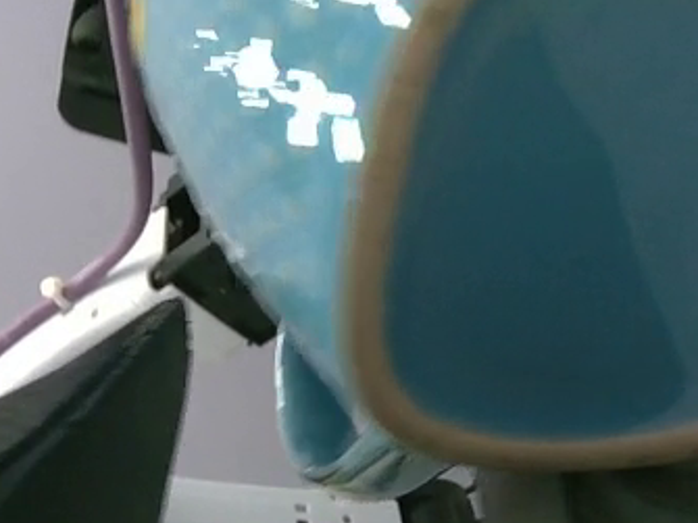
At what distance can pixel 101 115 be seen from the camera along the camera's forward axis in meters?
0.279

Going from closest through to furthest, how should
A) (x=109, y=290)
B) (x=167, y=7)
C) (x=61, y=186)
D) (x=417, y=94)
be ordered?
(x=417, y=94) < (x=167, y=7) < (x=109, y=290) < (x=61, y=186)

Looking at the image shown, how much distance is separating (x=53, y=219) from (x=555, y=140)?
0.674 metres

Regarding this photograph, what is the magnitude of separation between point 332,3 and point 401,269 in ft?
0.073

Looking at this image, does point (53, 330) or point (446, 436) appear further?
point (53, 330)

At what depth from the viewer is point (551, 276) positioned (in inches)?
2.71

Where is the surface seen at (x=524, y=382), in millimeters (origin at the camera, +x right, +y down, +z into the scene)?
(15, 11, 73)

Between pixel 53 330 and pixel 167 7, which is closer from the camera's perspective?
pixel 167 7

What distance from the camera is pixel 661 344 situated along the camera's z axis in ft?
0.241

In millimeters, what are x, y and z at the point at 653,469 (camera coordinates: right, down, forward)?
(28, 19, 76)

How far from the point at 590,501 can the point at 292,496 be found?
0.460 m

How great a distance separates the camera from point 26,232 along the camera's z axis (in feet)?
2.245

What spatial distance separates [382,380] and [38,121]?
0.632m

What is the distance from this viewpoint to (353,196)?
0.206 feet

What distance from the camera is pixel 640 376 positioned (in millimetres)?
74

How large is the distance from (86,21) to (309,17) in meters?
0.203

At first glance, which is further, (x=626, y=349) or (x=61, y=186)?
(x=61, y=186)

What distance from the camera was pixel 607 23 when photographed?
6.1 cm

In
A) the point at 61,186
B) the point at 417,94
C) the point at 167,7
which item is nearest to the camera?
the point at 417,94

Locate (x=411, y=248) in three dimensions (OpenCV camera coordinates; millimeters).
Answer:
(5, -1, 65)

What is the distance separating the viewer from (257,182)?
0.249ft

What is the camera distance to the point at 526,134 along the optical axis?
63mm

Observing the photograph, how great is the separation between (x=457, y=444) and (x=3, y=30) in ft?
2.053
